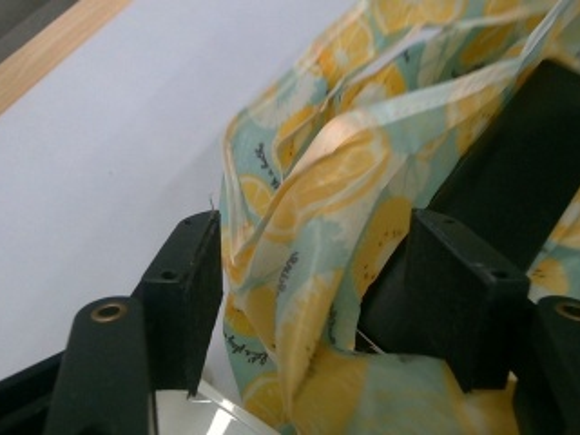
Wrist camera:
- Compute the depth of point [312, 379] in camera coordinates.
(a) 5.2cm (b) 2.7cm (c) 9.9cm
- c
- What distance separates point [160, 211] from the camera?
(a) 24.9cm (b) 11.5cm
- a
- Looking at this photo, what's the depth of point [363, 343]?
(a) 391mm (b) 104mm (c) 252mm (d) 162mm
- d
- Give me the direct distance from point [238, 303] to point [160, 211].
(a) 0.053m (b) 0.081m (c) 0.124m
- c
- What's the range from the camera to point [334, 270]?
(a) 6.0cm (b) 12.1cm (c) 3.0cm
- b
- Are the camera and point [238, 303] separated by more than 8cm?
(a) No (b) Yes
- b
